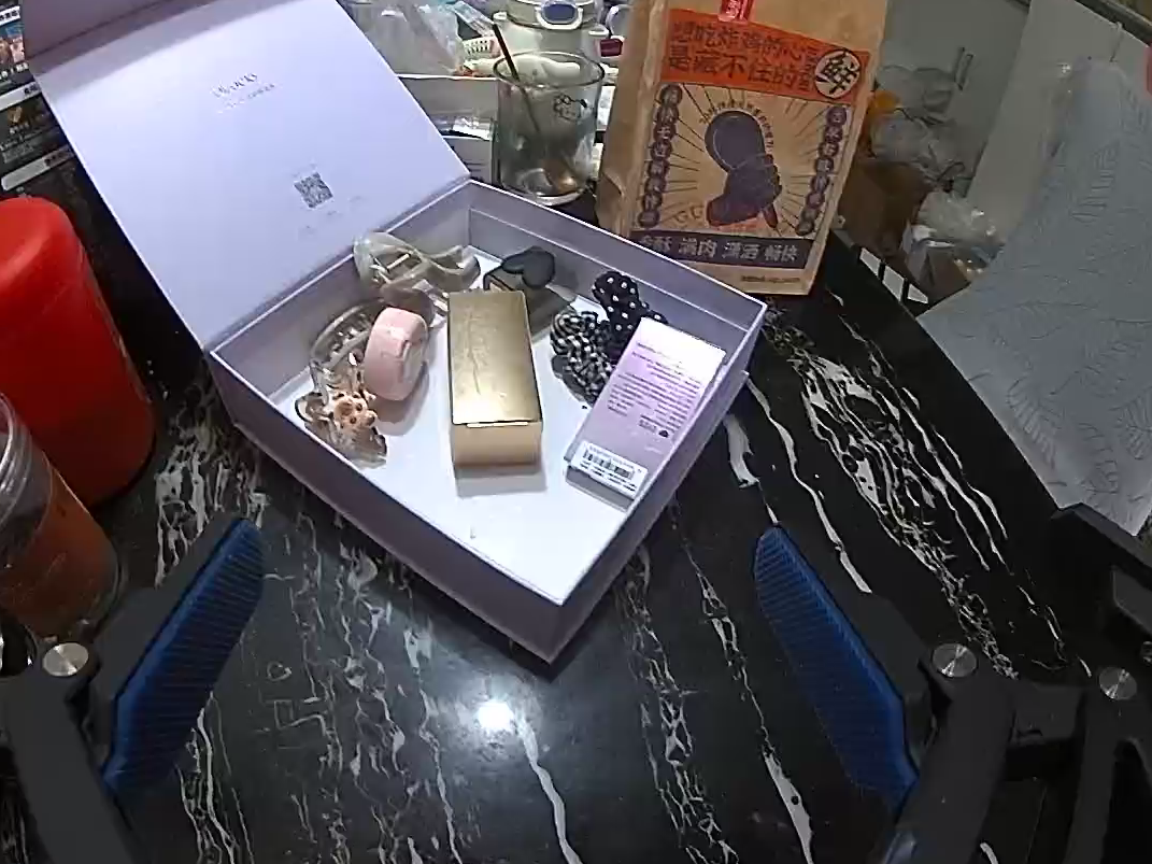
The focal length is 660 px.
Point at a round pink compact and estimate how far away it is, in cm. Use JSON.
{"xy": [396, 349], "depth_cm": 34.1}
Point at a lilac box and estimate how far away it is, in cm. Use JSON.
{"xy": [246, 135], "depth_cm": 36.5}
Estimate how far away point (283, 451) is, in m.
0.326
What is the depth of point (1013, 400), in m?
0.687
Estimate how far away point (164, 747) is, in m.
0.068
